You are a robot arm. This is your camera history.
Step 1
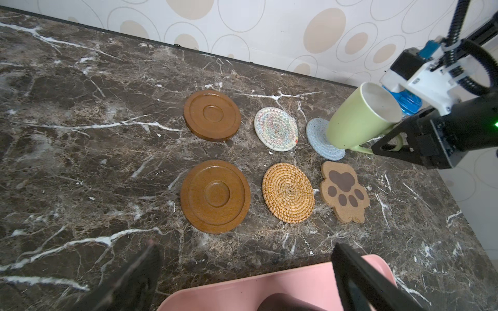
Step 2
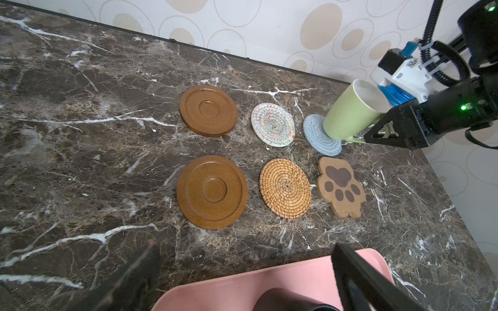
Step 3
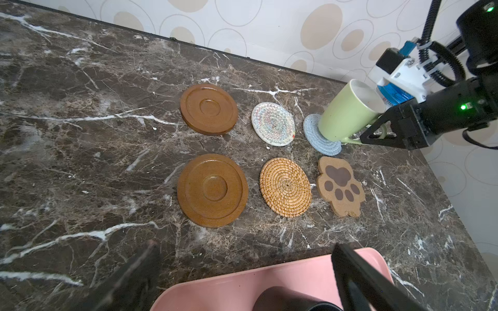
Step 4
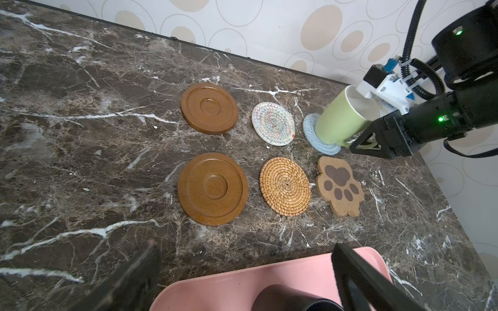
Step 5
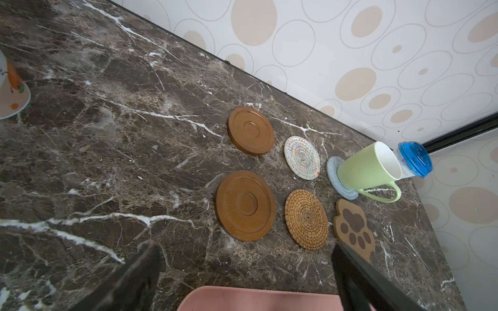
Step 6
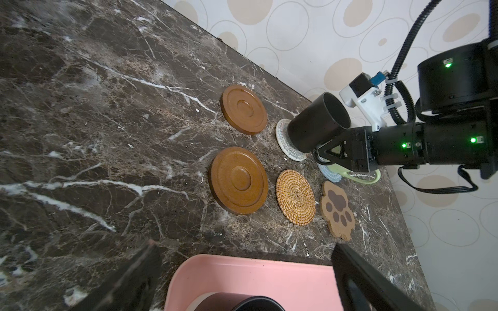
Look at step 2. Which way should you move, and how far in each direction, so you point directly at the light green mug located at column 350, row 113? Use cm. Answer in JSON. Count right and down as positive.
{"right_cm": 20.4, "down_cm": -0.5}
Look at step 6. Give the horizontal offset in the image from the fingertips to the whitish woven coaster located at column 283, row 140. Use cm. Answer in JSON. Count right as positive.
{"right_cm": 8.6}
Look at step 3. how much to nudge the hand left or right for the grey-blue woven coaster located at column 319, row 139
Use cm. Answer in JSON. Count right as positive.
{"right_cm": 17.1}
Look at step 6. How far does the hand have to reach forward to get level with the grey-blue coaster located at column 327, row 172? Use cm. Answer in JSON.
{"answer_cm": 31.5}
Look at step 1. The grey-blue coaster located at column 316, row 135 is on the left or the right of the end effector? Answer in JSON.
{"answer": "right"}
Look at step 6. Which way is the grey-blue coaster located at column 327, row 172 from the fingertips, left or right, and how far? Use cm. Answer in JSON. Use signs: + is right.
{"right_cm": 21.0}
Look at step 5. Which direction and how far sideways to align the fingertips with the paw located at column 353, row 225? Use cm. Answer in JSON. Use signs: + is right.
{"right_cm": 23.9}
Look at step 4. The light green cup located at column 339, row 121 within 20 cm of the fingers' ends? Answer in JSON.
{"answer": false}
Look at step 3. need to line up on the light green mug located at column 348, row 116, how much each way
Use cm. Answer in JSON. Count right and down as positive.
{"right_cm": 19.6, "down_cm": -0.2}
